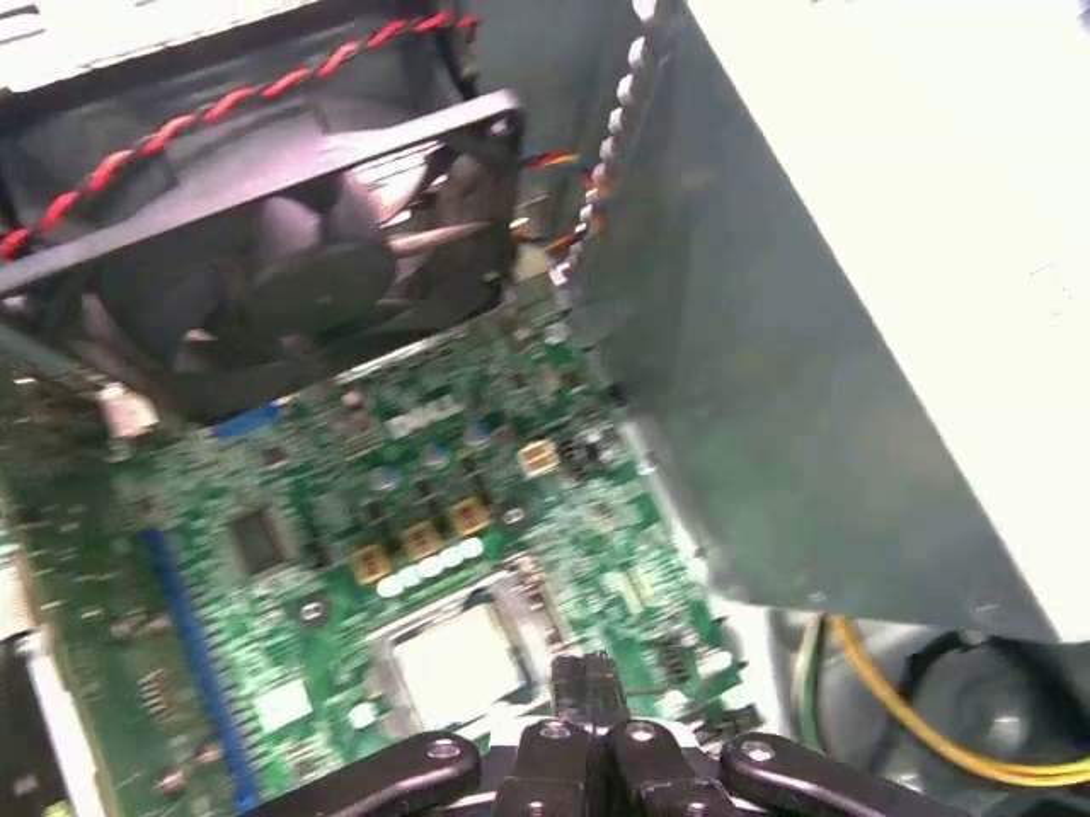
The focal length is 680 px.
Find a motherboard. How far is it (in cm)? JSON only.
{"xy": [346, 569], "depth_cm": 22.6}
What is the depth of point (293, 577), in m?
0.22
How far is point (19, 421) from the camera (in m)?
0.17
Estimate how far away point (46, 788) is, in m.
0.14
